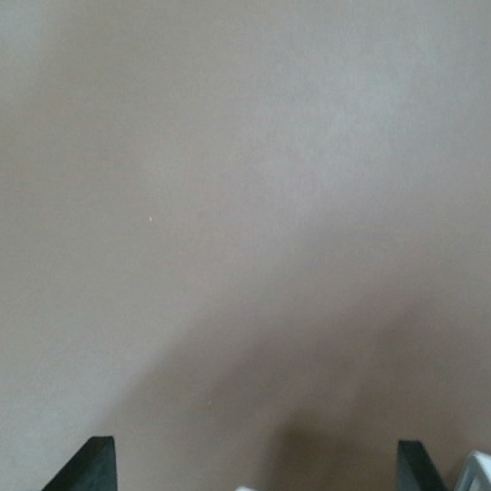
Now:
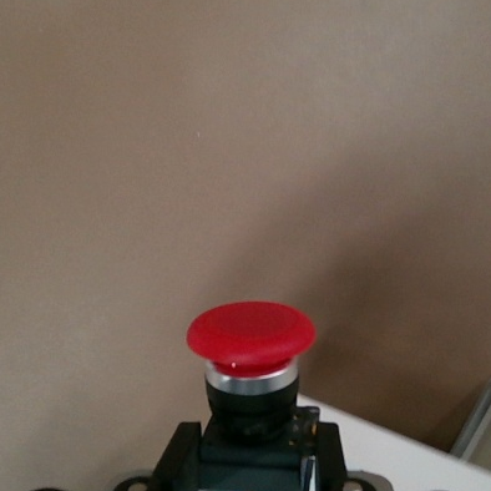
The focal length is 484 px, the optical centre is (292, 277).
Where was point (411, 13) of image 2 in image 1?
[354, 95]
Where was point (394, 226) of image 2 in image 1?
[355, 299]
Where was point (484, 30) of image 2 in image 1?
[424, 108]
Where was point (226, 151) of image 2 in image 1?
[180, 233]
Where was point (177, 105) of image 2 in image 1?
[130, 190]
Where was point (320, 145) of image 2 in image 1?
[275, 223]
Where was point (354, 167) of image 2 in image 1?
[310, 243]
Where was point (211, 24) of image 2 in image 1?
[161, 112]
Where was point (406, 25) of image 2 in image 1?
[350, 106]
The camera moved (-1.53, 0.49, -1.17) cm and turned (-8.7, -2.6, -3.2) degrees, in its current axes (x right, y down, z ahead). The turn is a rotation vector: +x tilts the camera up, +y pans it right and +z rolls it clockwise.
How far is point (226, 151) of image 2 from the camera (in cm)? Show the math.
In image 1: (180, 233)
Lens distortion: small
Corrected for the turn = (180, 233) rotated by (8.7, 2.6, 3.2) degrees = (205, 152)
Disparity in x = 205 - 226 = -21 px
Pixels from centre = 205 - 292 = -87 px
Depth = (focal length * move right - pixels from centre * move ahead) / disparity = (484 * (-1.53) - (-87) * (-1.17)) / (-21) = (-740.52 - 101.79) / (-21) = -842.31 / (-21) = 40.1 cm
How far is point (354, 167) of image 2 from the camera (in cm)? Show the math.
In image 1: (310, 243)
Lens distortion: small
Corrected for the turn = (310, 243) rotated by (8.7, 2.6, 3.2) degrees = (337, 169)
Disparity in x = 337 - 354 = -17 px
Pixels from centre = 337 - 292 = 45 px
Depth = (focal length * move right - pixels from centre * move ahead) / disparity = (484 * (-1.53) - 45 * (-1.17)) / (-17) = (-740.52 - (-52.65)) / (-17) = -687.87 / (-17) = 40.5 cm
